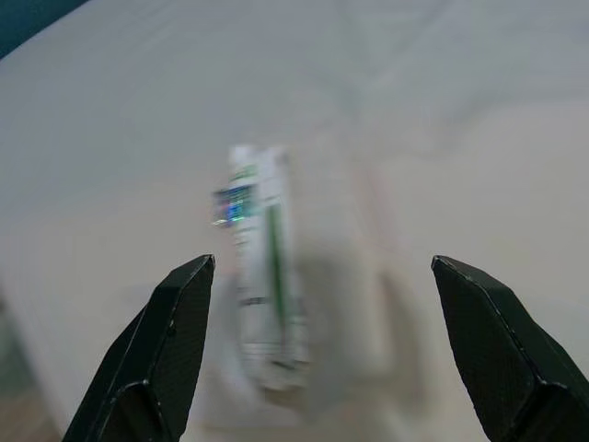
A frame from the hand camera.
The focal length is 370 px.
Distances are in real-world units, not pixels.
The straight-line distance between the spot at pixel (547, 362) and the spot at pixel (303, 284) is 11.2 cm.
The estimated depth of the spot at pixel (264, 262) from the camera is 18.1 cm.
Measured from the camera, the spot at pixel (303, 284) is 17.1 cm away.
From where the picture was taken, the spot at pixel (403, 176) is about 20.8 cm away.
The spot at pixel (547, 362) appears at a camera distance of 6.7 cm.
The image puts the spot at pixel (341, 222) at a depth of 19.3 cm.
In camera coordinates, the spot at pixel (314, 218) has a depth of 19.5 cm.
